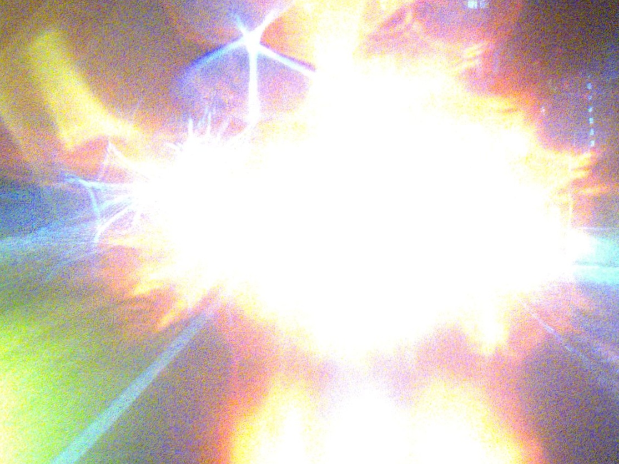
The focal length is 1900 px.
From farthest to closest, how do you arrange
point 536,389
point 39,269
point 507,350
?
point 39,269, point 507,350, point 536,389

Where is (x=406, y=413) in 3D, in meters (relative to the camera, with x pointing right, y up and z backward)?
(0.79, -1.46, -15.44)

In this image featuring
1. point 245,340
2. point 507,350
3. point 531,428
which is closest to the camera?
point 531,428

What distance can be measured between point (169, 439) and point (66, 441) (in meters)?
0.60

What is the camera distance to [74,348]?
1632 cm

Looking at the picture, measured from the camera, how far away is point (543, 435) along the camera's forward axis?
1137cm

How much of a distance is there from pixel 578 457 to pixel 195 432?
227 cm

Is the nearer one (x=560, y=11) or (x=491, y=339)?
(x=491, y=339)

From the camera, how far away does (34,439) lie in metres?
11.0

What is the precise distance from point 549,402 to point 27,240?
23.3 meters

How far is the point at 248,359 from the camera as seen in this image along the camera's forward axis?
1508 centimetres

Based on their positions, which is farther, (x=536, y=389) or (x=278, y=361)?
(x=278, y=361)

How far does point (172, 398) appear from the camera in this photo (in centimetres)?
1294

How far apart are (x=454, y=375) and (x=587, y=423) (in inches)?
140

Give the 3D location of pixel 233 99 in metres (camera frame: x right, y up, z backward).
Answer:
(-3.03, 5.31, -76.62)

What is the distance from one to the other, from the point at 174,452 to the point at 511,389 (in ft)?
11.2

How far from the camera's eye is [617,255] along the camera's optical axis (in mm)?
27582

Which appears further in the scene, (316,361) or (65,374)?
(316,361)

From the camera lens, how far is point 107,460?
1005 cm

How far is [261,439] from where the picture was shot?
10.8 meters

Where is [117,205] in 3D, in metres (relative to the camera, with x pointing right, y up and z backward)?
(-4.59, 0.64, -45.70)

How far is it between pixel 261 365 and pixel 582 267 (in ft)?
47.0

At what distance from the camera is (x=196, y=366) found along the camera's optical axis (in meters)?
14.8
